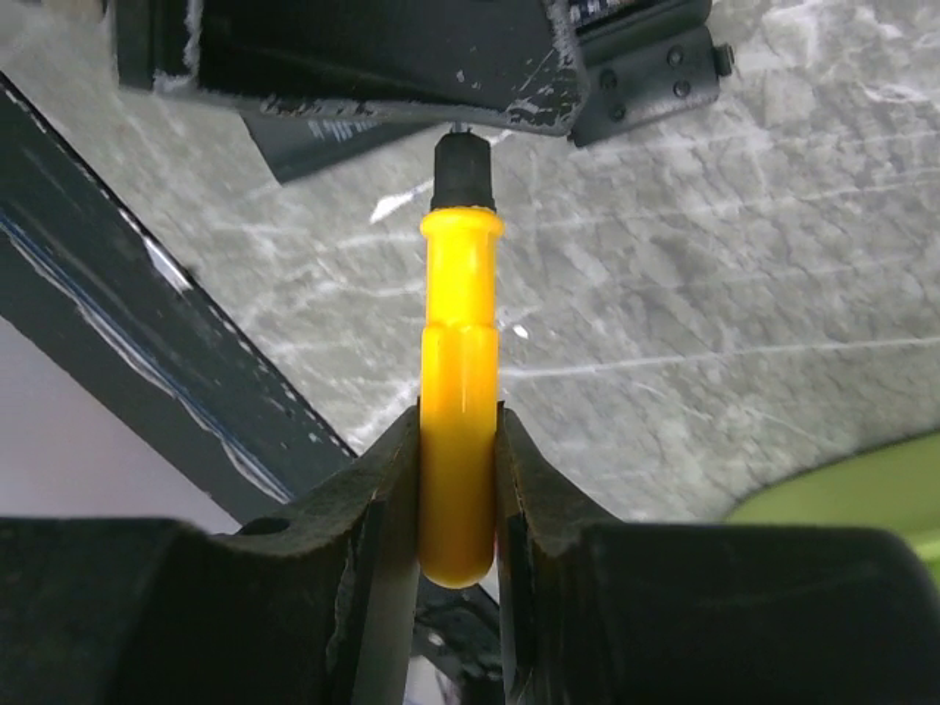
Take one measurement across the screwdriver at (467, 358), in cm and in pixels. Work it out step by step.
Actual size: about 1.6 cm
Edges: (422, 357), (497, 359)
Size in the image = sqrt((497 - 422)^2 + (359 - 357)^2) = 75 px
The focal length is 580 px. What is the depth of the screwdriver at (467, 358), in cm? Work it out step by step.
Distance = focal length * actual size / size in the image = 580 * 1.6 / 75 = 12.4 cm
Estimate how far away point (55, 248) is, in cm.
30.0
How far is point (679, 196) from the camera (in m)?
0.242
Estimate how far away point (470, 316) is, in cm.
12.5
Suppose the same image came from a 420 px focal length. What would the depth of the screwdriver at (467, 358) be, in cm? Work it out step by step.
Distance = focal length * actual size / size in the image = 420 * 1.6 / 75 = 9.0 cm
